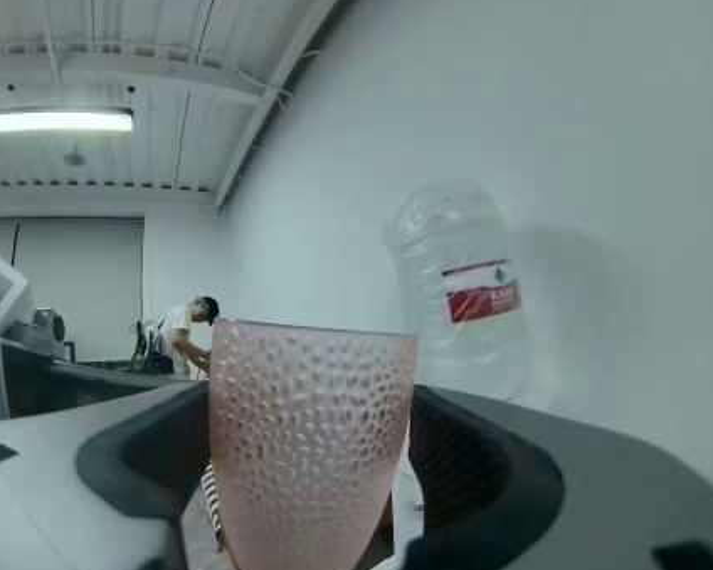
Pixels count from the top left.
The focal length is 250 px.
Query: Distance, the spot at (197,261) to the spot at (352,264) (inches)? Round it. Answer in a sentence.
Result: The distance separating the spot at (197,261) and the spot at (352,264) is roughly 88 in.
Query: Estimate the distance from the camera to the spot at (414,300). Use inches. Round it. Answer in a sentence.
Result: The spot at (414,300) has a depth from the camera of 21 in.
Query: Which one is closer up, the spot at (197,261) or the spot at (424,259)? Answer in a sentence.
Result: Comparing the spot at (197,261) and the spot at (424,259), the smaller distance from the camera belongs to the spot at (424,259).
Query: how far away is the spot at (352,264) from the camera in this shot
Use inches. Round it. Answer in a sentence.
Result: Measured from the camera, the spot at (352,264) is 45 in away.
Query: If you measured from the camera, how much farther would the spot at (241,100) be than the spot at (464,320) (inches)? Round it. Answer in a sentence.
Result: Measured from the camera, the spot at (241,100) sits behind the spot at (464,320) by 40 in.
